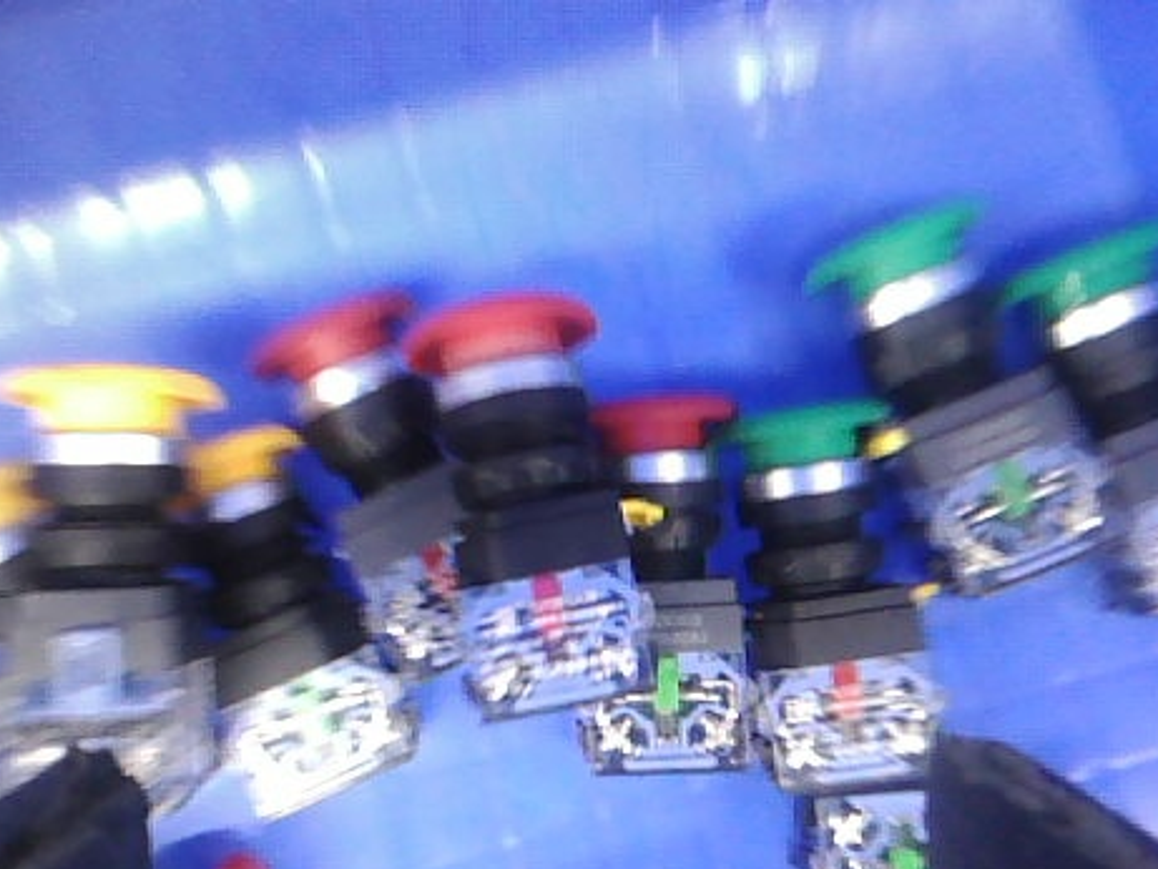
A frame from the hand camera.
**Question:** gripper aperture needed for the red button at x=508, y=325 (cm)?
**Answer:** 1.1 cm

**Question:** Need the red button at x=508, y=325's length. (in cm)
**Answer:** 3.5 cm

